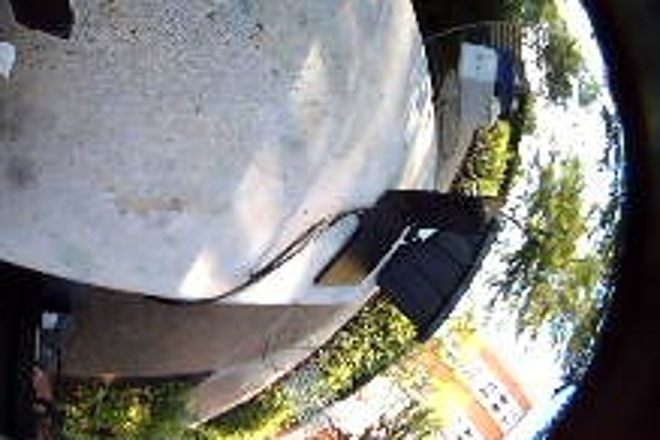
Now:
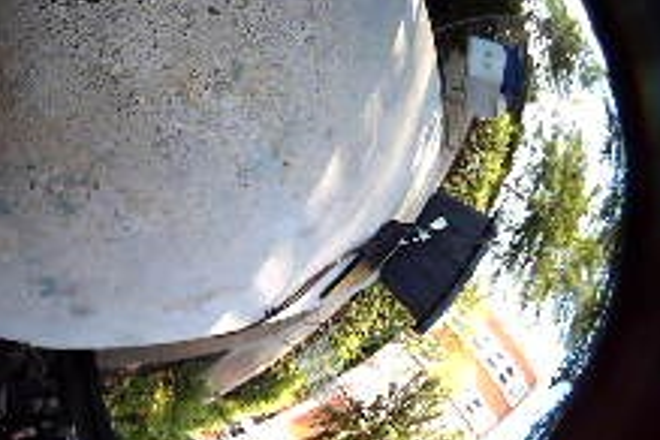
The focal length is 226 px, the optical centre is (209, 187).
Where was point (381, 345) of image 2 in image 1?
[372, 375]
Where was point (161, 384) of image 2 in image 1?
[136, 401]
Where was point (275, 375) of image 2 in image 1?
[261, 403]
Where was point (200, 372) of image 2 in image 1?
[180, 393]
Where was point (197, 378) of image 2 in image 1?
[177, 399]
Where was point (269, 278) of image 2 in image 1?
[252, 207]
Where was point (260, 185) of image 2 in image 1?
[234, 45]
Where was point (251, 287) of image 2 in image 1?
[231, 212]
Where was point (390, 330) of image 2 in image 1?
[382, 360]
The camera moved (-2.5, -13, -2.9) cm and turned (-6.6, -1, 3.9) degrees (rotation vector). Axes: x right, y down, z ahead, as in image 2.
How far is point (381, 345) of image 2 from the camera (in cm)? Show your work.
In image 1: (372, 375)
Lens distortion: too large to triangulate
Estimated depth ≈ 311.9 cm
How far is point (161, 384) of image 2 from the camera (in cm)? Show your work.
In image 1: (136, 401)
Lens distortion: too large to triangulate
Estimated depth ≈ 154.6 cm
